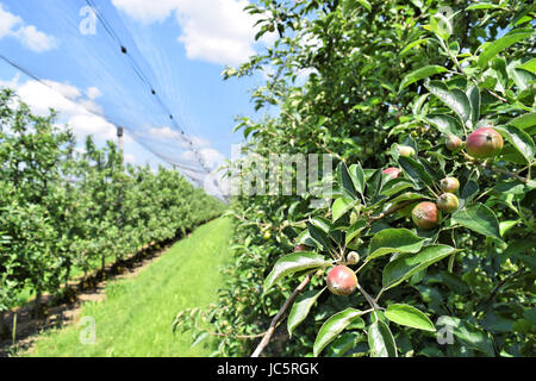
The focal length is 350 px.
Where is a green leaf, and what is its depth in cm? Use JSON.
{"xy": [413, 263], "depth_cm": 37.0}
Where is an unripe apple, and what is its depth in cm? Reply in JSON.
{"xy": [484, 143], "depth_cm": 37.8}
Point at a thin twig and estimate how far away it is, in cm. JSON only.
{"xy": [280, 316], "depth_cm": 39.2}
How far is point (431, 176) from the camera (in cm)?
42.5
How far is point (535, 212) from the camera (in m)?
0.493
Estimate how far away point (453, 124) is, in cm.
44.3
